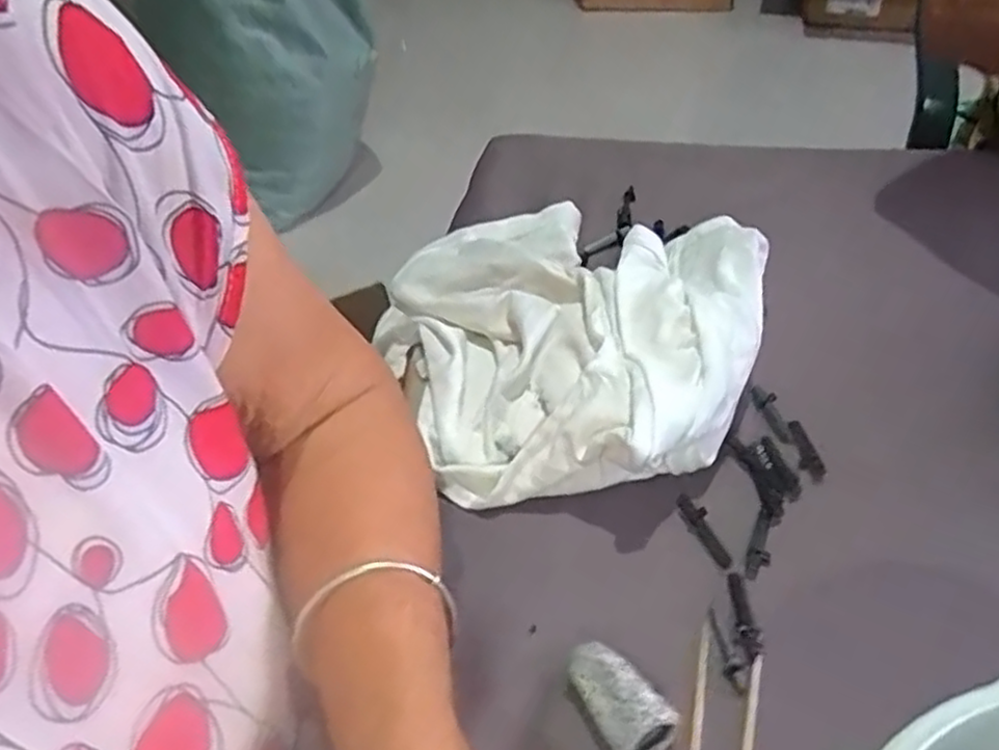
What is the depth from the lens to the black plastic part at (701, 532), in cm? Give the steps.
Edge pixels: (681, 494), (730, 568)
Real span across the view ≈ 4.0 cm
Apparent span = √((730 - 681)² + (568 - 494)²) = 89 px
Focal length ≈ 750 px
Distance = focal length · real span / apparent span = 750 · 4.0 / 89 = 33.7 cm
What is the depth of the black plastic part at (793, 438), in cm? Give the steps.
Edge pixels: (754, 386), (823, 478)
Real span across the view ≈ 5.8 cm
Apparent span = √((823 - 754)² + (478 - 386)²) = 115 px
Distance = focal length · real span / apparent span = 750 · 5.8 / 115 = 37.8 cm
